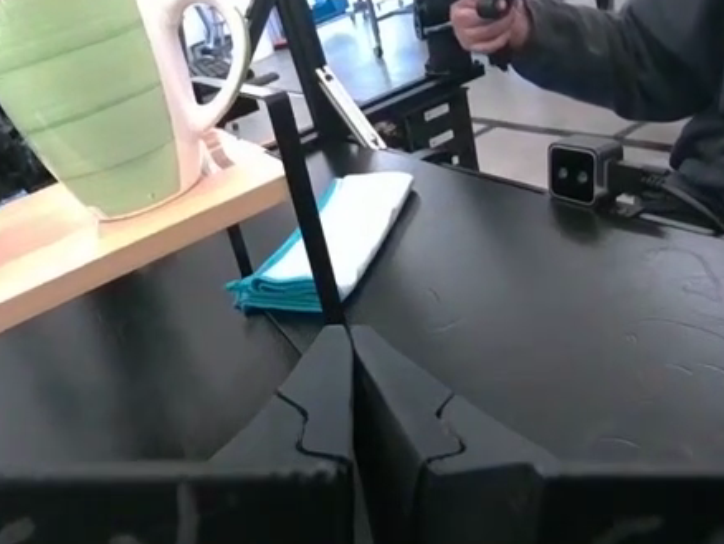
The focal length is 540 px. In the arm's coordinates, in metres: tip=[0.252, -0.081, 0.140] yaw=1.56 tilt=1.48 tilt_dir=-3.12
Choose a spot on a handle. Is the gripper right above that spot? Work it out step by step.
Handle: pixel (205, 114)
Spot straight below the gripper: below the image
Error right in the image ≈ -0.050 m
Error up in the image ≈ 0.176 m
Image right, in the arm's axes = (cos(yaw), sin(yaw)) = (cos(1.56), sin(1.56)) = (0.011, 1.000)
Image up, in the arm's axes = (-sin(yaw), cos(yaw)) = (-1.000, 0.011)
Move = error right × image right + error up × image up = -0.050 × (0.011, 1.000) + 0.176 × (-1.000, 0.011) = (-0.177, -0.048) m
Goal = tip + move = (0.252, -0.081) + (-0.177, -0.048) = (0.075, -0.129) m
Distance to move = √((-0.177)² + (-0.048)²) = 0.183 m
Lined up (within 0.02 m)? 0.183 ≥ 0.02, so no
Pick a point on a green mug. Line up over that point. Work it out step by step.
Green mug: pixel (70, 32)
Spot straight below the gripper: below the image
Error right in the image ≈ -0.079 m
Error up in the image ≈ 0.134 m
Image right, in the arm's axes = (cos(yaw), sin(yaw)) = (cos(1.56), sin(1.56)) = (0.011, 1.000)
Image up, in the arm's axes = (-sin(yaw), cos(yaw)) = (-1.000, 0.011)
Move = error right × image right + error up × image up = -0.079 × (0.011, 1.000) + 0.134 × (-1.000, 0.011) = (-0.135, -0.078) m
Goal = tip + move = (0.252, -0.081) + (-0.135, -0.078) = (0.117, -0.159) m
Distance to move = √((-0.135)² + (-0.078)²) = 0.156 m
Already lined up (within 0.02 m)? 0.156 ≥ 0.02, so no
